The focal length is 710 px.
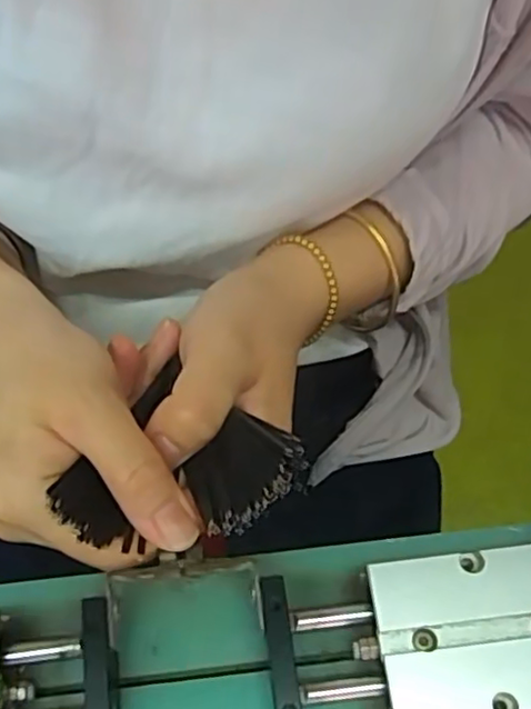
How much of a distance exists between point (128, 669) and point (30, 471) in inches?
2.95

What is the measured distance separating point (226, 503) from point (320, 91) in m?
0.141

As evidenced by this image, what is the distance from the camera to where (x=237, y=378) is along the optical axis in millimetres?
255

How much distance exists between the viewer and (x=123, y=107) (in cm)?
26.2

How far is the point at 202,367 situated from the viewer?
0.252 metres

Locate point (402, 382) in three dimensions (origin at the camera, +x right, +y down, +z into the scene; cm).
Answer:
(8.9, 2.5, 46.8)

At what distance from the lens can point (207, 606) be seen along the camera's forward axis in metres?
0.237

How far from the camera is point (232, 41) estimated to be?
25.1 centimetres

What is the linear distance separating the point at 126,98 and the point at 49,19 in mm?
30

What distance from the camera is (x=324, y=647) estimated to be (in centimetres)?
23.2

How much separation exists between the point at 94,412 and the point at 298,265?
4.71 inches

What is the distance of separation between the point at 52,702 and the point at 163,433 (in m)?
0.100

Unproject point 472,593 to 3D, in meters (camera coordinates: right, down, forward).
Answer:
(0.068, 0.080, 0.222)

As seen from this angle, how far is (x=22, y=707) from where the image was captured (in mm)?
215

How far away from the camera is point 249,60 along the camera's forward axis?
10.03 inches

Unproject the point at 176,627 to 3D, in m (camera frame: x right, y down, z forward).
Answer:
(-0.031, 0.097, 0.232)

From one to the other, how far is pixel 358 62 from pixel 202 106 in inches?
2.06

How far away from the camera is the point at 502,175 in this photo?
37.6cm
